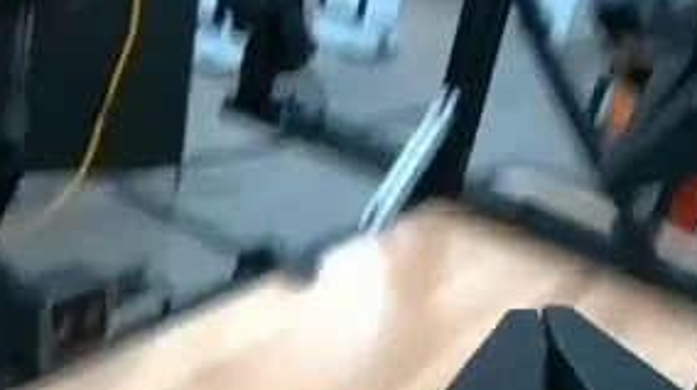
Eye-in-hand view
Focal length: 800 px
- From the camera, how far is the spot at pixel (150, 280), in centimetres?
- 49.8 centimetres
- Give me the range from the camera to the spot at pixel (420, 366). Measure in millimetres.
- 504 millimetres
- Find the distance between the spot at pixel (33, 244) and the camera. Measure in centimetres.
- 204.3 centimetres
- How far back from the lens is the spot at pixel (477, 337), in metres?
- 0.549 metres
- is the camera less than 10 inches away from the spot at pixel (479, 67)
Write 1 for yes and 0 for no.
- 0
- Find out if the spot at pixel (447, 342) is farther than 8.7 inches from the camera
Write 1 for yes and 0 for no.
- 1
